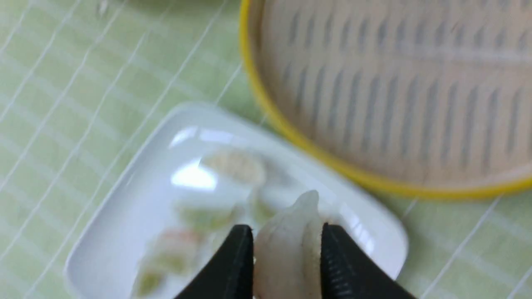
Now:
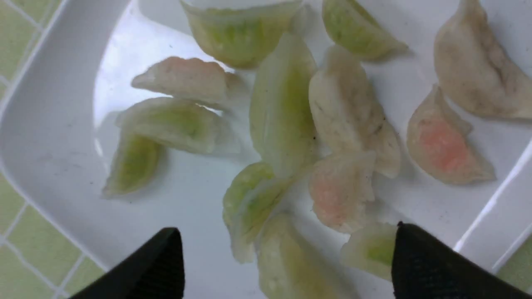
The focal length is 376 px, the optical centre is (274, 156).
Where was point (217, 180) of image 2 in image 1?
out of view
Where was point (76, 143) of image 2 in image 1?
out of view
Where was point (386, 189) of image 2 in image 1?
out of view
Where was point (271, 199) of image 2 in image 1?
out of view
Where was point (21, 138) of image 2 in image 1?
out of view
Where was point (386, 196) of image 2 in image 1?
out of view
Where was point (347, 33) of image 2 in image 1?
hidden
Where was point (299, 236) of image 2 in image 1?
out of view
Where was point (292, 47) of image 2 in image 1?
hidden
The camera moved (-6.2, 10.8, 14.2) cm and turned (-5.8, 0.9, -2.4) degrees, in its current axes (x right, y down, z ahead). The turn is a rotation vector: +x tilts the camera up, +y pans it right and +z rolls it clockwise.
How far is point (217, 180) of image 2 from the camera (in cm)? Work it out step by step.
In image 1: out of view, so can't triangulate
Estimated depth: about 19.5 cm
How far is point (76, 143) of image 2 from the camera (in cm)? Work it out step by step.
In image 1: out of view, so can't triangulate
Estimated depth: about 20.6 cm
